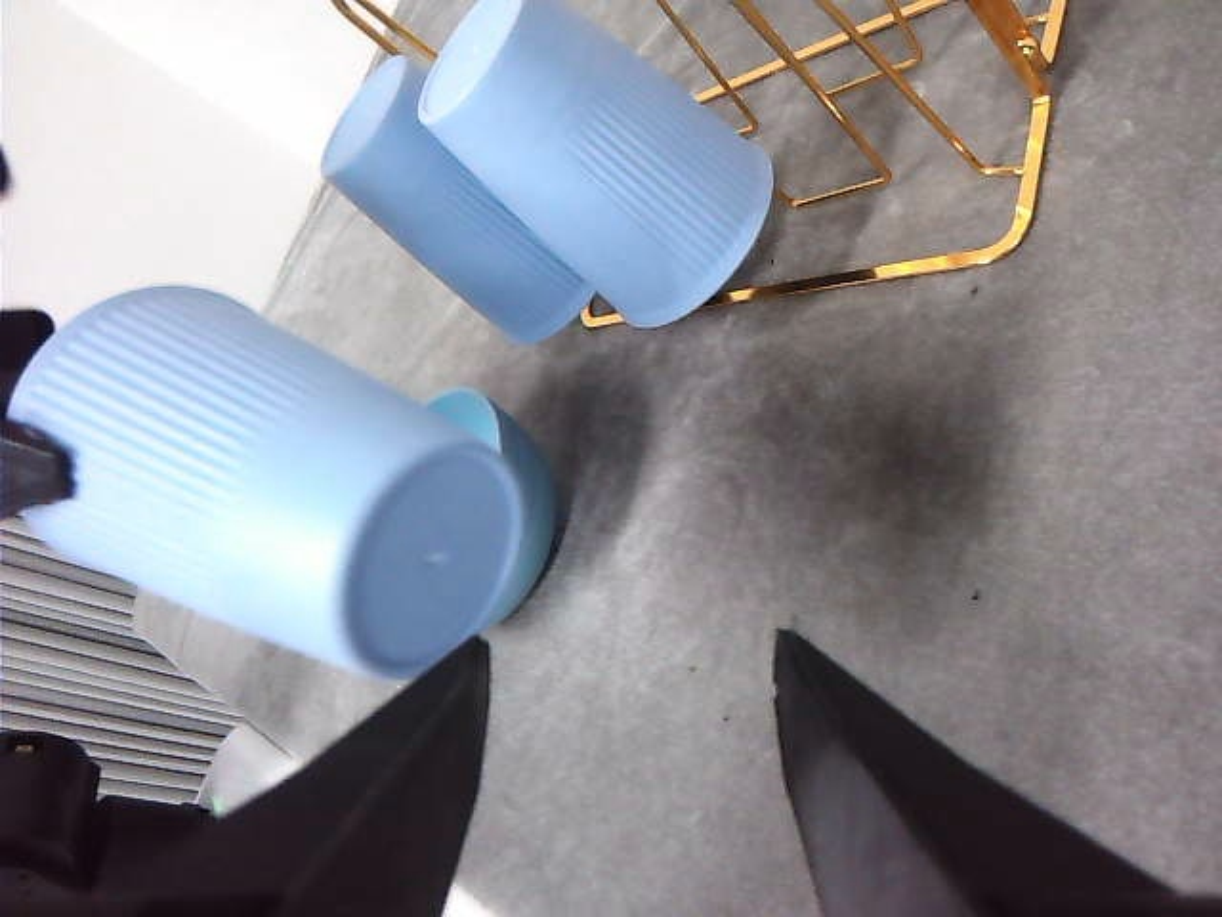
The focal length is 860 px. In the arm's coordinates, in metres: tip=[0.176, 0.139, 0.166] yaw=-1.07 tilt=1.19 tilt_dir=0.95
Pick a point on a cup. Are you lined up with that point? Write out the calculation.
Cup: pixel (384, 161)
Going straight down, the gripper lands at: (1080, 833)
Offset right in the picture ≈ -0.123 m
Offset up in the picture ≈ 0.230 m
Picture right, in the arm's axes = (cos(yaw), sin(yaw)) = (cos(-1.07), sin(-1.07)) = (0.480, -0.877)
Picture up, in the arm's axes = (-sin(yaw), cos(yaw)) = (0.877, 0.480)
Move = offset right × picture right + offset up × picture up = -0.123 × (0.480, -0.877) + 0.230 × (0.877, 0.480) = (0.143, 0.218) m
Target = tip + move = (0.176, 0.139) + (0.143, 0.218) = (0.319, 0.357) m
Length of the move = √(0.143² + 0.218²) = 0.261 m
Lined up (within 0.02 m)? 0.261 ≥ 0.02, so no
